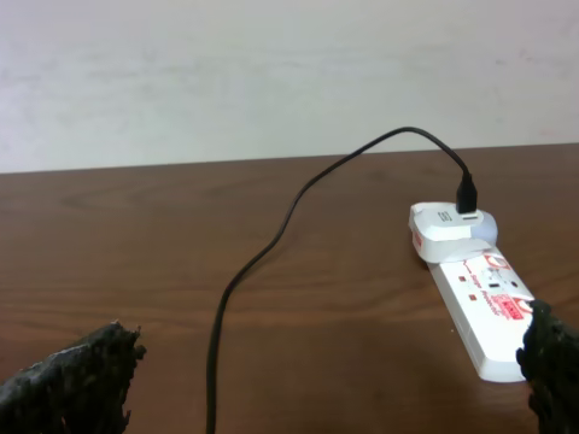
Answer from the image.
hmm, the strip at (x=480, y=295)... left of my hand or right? right
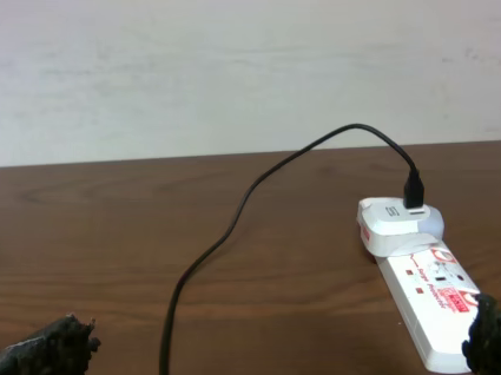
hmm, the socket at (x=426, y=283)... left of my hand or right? right
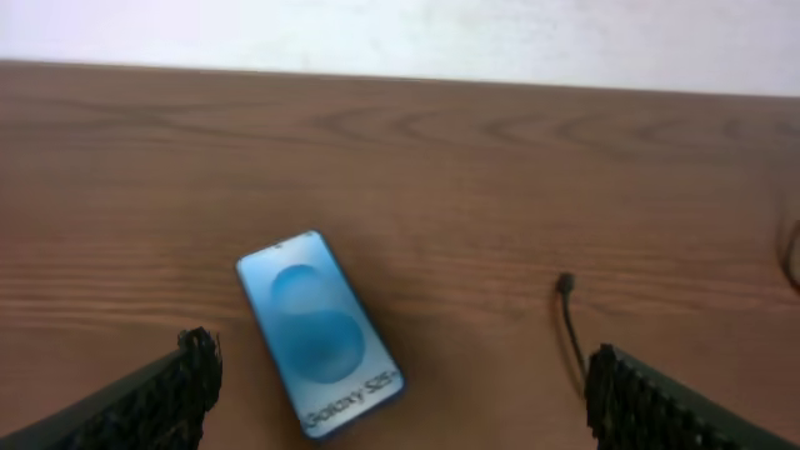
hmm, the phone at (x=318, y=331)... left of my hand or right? left
